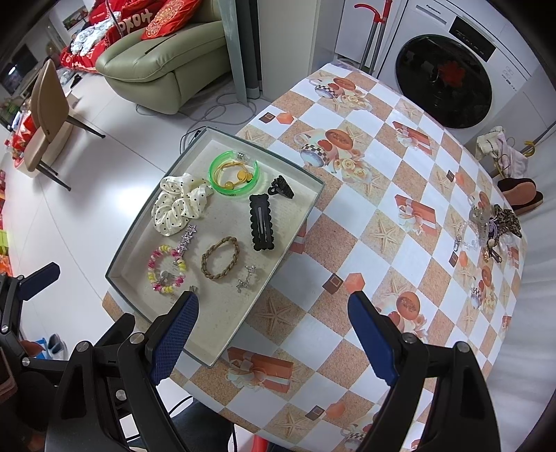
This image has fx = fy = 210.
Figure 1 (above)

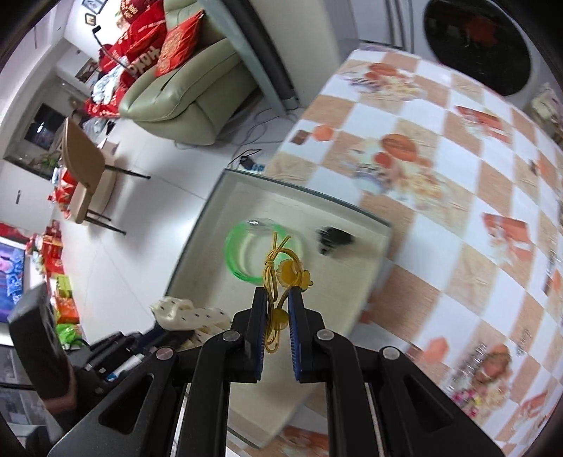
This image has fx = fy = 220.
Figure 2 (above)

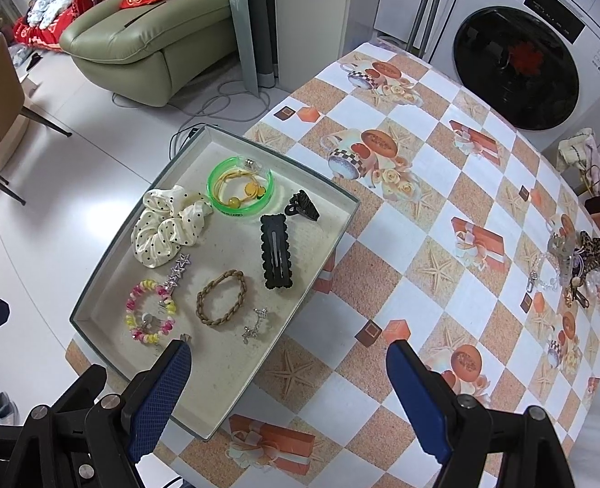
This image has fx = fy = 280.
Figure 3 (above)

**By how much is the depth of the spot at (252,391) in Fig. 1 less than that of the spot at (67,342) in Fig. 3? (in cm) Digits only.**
52.5

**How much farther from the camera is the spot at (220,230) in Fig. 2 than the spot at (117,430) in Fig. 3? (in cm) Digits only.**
23.4

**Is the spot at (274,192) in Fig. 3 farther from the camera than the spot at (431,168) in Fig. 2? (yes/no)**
yes

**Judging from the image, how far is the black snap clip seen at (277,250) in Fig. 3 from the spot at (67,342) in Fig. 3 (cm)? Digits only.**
108.6

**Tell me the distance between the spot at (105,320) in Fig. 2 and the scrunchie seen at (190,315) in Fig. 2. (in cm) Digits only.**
181.2

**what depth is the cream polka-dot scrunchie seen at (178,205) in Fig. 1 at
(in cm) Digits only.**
27.4

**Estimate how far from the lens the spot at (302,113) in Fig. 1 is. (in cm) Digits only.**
35.7

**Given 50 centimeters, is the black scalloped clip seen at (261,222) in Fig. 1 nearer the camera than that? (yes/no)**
yes

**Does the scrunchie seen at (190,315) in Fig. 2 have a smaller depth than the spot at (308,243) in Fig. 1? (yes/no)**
yes

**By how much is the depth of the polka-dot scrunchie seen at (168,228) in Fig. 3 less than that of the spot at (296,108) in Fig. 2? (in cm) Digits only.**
74.3

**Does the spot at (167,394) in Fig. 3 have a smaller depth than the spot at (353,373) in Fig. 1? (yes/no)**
yes

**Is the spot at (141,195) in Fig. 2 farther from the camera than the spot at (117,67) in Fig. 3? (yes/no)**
yes

